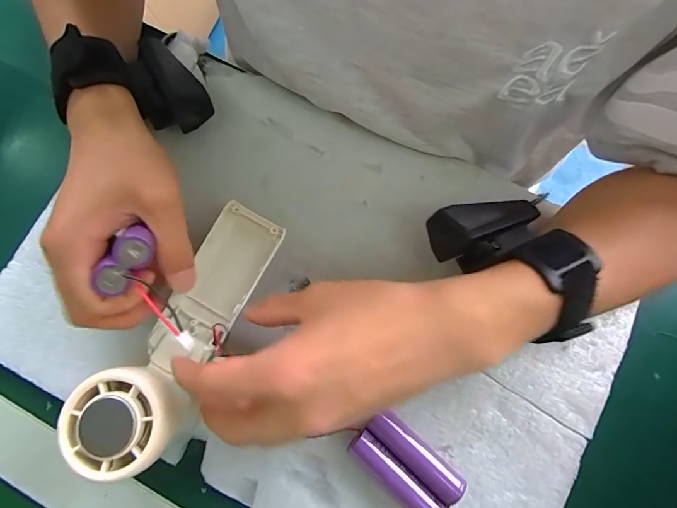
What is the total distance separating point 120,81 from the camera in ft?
0.76

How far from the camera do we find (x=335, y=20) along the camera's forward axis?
21.3cm

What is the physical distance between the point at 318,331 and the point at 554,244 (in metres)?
0.13

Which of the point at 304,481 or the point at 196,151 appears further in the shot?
the point at 196,151

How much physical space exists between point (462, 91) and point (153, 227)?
0.19 metres

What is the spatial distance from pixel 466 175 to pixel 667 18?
13.0 cm

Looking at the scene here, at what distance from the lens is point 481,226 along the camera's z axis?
0.723ft

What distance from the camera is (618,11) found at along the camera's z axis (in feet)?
0.52

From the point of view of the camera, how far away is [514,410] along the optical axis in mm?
242

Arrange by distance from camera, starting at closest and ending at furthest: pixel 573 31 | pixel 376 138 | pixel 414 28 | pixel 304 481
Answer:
pixel 573 31 → pixel 414 28 → pixel 304 481 → pixel 376 138

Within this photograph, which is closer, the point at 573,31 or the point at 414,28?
the point at 573,31

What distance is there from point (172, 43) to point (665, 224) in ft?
1.21

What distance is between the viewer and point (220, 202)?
0.28 metres

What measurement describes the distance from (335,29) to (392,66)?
3.9cm

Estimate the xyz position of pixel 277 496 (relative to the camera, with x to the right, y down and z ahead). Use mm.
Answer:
(-39, 153, 235)

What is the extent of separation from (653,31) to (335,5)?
15.7 centimetres

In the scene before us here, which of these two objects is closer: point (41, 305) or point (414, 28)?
point (414, 28)

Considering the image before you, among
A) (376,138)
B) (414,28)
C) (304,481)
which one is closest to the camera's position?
(414,28)

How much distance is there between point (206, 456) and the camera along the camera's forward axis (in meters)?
0.24

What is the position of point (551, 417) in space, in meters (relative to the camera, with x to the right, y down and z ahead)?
(0.137, 0.105, 0.240)

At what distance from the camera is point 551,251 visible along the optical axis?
7.67 inches

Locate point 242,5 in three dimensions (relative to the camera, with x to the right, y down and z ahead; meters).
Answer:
(-0.057, -0.148, 0.223)

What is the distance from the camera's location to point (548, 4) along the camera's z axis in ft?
0.53
